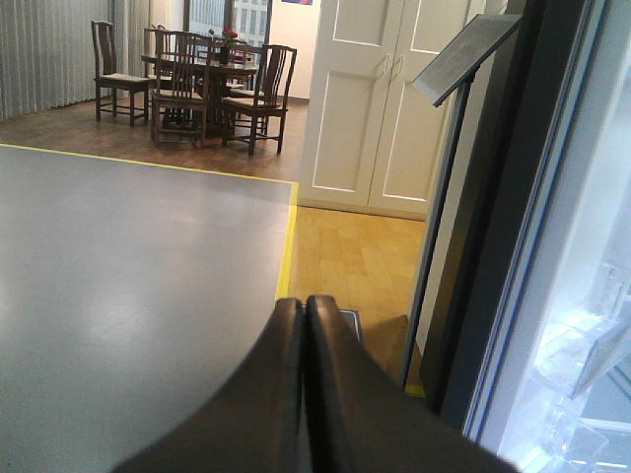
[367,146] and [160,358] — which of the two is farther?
[367,146]

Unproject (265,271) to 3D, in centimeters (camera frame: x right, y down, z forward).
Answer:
(-19.0, 27.5, 232.4)

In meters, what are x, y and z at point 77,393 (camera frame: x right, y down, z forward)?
(-0.658, 0.520, 1.417)

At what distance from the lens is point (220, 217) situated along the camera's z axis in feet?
9.657

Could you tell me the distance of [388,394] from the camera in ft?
0.252

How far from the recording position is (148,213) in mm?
2871

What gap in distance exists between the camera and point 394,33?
3.034 meters

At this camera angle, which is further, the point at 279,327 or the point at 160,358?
the point at 160,358

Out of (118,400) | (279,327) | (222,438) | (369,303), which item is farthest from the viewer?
(369,303)

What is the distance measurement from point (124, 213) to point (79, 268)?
2.431 ft

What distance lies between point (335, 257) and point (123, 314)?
45.35 inches

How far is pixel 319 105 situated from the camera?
320.1 centimetres

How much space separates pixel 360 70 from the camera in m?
3.114

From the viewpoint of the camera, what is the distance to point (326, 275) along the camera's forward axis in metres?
2.376

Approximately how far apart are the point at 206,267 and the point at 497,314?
1861 millimetres

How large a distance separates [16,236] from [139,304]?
0.898 m

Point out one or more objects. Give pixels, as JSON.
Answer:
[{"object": "sign stand", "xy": [449, 149]}]

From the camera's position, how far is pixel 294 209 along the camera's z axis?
324.1 cm
